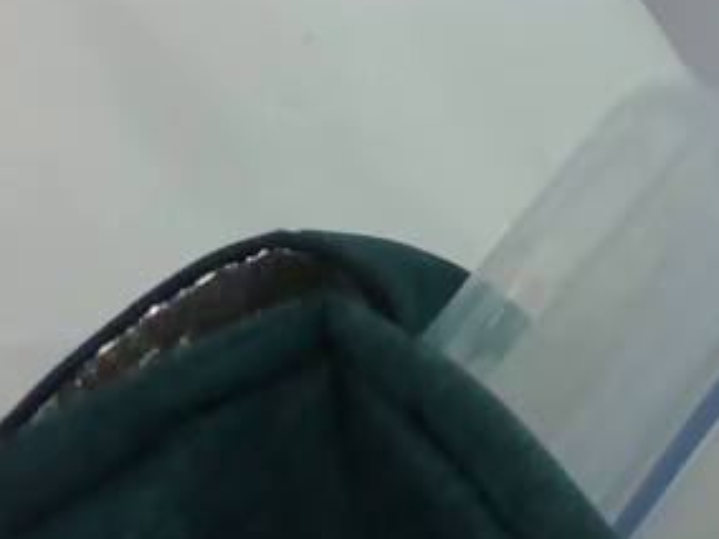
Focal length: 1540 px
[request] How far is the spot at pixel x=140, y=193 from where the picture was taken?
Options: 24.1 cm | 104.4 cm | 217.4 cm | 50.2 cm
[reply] 50.2 cm
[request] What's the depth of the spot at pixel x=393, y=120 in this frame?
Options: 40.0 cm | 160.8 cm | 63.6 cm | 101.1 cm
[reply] 63.6 cm
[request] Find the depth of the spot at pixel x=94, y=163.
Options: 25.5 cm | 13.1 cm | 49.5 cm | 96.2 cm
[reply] 49.5 cm
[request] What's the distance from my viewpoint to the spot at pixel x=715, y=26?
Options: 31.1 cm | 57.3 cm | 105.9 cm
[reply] 105.9 cm
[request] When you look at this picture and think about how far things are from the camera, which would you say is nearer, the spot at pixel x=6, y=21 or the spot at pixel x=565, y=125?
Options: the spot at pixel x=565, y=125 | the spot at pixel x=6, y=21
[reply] the spot at pixel x=6, y=21
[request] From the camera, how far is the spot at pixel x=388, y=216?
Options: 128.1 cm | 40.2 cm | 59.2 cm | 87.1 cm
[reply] 59.2 cm
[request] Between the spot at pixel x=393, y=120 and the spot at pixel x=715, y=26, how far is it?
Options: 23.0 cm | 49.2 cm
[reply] 49.2 cm
